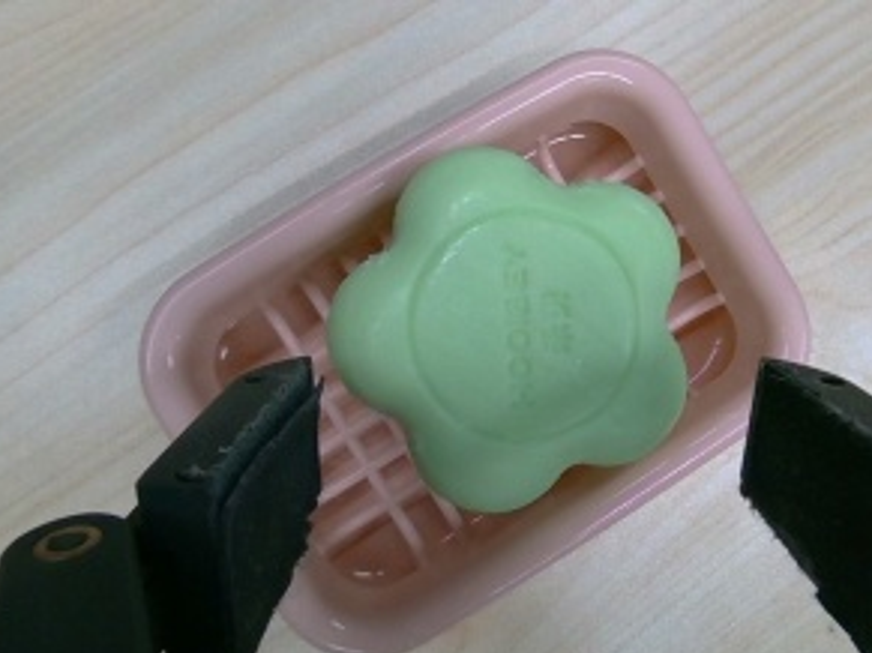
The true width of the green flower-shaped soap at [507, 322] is 2.3 in.
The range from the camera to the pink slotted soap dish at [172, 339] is 4.9 in.
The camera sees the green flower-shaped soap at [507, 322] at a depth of 4.2 in.
